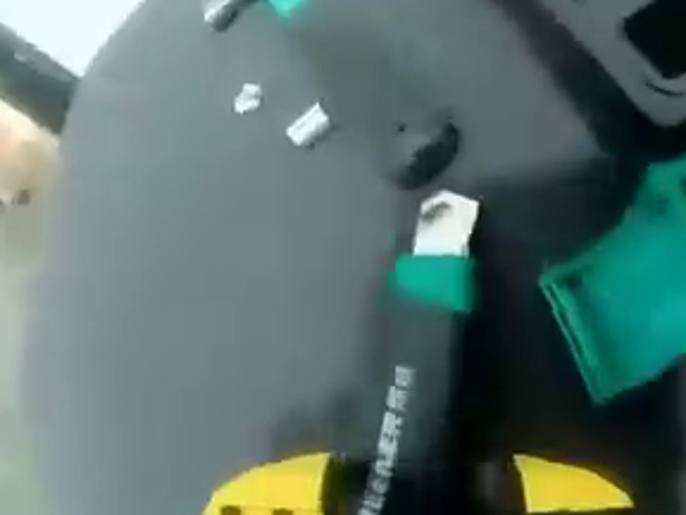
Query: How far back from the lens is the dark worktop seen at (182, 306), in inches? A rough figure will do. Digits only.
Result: 8
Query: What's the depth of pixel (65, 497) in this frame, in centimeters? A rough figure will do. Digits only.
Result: 23
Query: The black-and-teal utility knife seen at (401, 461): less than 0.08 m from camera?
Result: no
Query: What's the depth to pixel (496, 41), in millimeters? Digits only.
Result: 168
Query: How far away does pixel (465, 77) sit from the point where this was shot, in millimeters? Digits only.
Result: 171
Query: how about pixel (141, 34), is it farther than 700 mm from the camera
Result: no
